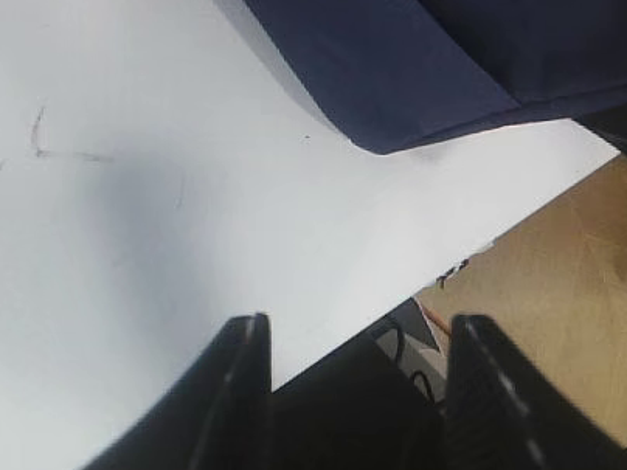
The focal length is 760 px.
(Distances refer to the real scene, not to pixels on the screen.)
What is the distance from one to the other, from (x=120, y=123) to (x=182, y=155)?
29 millimetres

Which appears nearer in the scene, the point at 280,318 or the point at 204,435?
the point at 204,435

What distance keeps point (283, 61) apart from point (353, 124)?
0.053 metres

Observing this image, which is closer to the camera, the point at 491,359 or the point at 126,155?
the point at 491,359

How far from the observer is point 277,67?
34.8 centimetres

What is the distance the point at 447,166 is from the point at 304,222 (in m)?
0.084

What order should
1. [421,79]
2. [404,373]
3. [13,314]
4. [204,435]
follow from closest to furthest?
[204,435]
[421,79]
[13,314]
[404,373]

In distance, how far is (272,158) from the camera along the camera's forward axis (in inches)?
13.78

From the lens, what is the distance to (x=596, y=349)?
4.513 feet

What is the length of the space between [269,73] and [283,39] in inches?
1.67

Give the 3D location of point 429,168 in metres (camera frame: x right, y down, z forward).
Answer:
(0.059, -0.034, 0.384)

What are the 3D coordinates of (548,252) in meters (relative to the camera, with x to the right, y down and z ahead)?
(0.407, 0.030, 1.314)

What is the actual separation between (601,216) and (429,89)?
3.958 feet

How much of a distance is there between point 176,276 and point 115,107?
7.7 centimetres

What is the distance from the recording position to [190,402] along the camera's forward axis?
92mm

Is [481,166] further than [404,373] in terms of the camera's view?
No

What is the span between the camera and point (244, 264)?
34.9cm

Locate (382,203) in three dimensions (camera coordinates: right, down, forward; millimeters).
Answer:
(34, -15, 374)

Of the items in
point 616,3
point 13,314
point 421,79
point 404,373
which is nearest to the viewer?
point 616,3

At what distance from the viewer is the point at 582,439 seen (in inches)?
3.29

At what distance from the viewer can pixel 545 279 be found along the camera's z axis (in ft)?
4.319

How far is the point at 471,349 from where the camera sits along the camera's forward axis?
105mm

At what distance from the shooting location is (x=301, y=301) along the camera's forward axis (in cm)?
36.2
